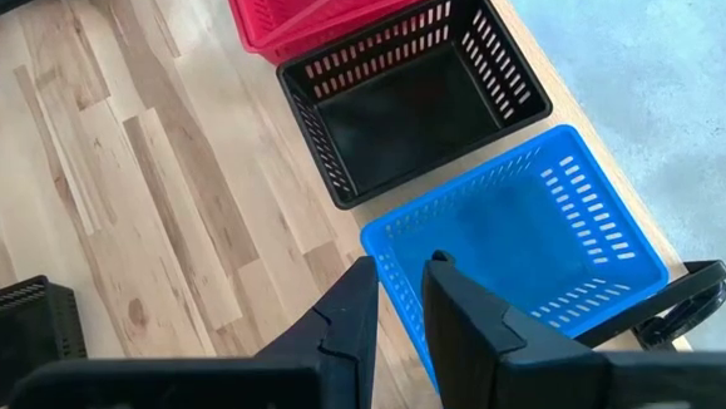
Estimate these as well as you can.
the blue basket near [519, 252] forward distance from tips along the gripper's axis: 17 cm
the blue basket near [519, 252] offset from gripper (L/R): right 11 cm
